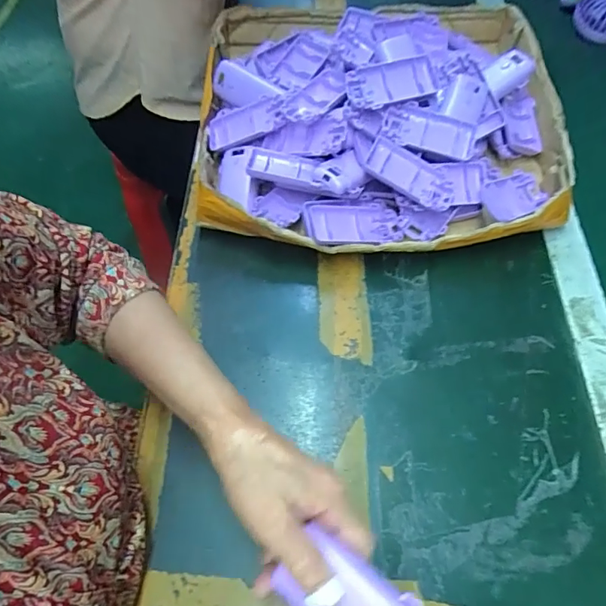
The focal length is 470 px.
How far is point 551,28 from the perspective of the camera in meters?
0.71

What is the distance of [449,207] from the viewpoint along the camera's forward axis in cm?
47.7

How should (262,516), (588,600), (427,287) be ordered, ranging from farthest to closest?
(427,287) > (588,600) > (262,516)

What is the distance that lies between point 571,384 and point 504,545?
155 millimetres

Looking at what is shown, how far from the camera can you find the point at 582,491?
14.97 inches

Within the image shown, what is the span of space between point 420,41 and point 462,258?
0.29 meters

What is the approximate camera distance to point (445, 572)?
35.7cm

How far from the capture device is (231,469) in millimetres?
277

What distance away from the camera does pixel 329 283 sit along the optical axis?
0.48m

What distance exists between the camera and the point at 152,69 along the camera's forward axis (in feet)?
2.59

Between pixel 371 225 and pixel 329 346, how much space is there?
5.45 inches

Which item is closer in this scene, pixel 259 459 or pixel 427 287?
pixel 259 459

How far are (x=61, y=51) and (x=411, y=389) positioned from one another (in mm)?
2435

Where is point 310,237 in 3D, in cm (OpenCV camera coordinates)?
(0.7, -6.4, 46.0)

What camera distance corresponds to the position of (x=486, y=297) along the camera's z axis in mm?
477

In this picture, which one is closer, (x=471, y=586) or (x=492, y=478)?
(x=471, y=586)

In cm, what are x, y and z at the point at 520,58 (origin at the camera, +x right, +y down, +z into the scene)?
(24.9, -28.0, 53.4)

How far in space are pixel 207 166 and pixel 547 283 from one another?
0.37 m

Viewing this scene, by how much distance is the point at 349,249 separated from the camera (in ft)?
1.53

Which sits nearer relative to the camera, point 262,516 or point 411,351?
point 262,516

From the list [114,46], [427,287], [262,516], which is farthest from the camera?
[114,46]

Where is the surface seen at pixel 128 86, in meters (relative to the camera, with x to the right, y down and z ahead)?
(-0.307, -0.382, 0.818)

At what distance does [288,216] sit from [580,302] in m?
0.30
